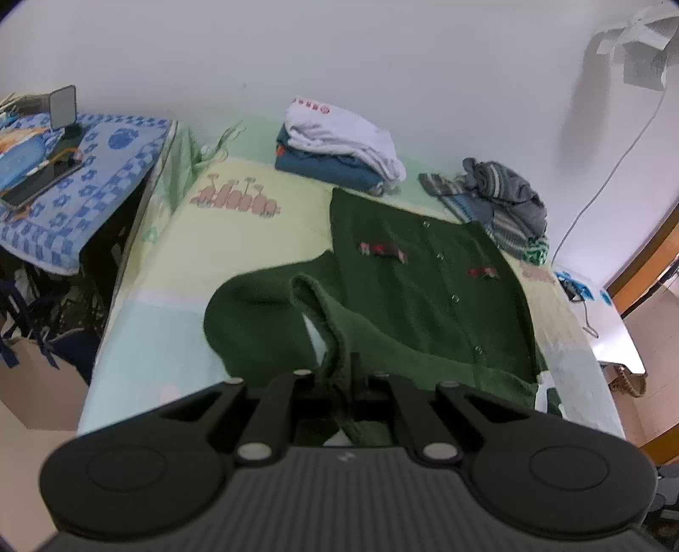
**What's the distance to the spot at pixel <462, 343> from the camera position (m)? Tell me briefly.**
Roughly 0.374 m.

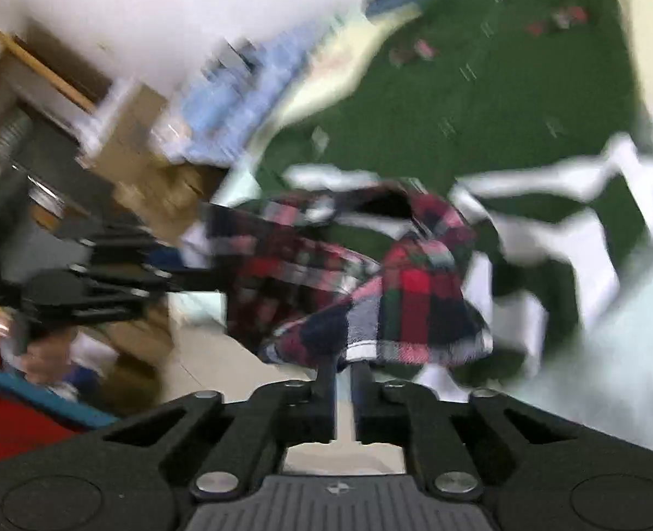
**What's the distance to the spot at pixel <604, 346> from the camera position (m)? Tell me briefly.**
Roughly 0.176 m.

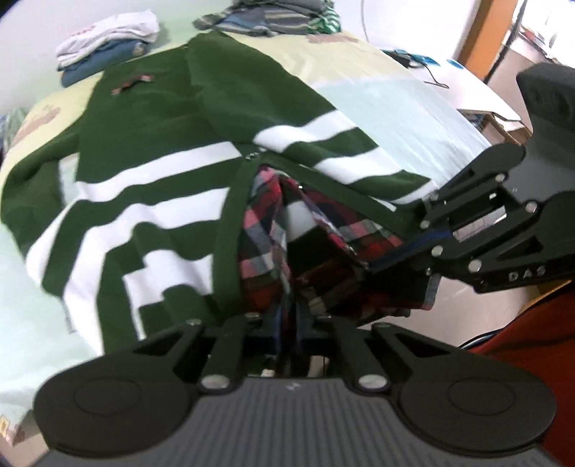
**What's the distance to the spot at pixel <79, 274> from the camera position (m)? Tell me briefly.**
Roughly 0.154 m.

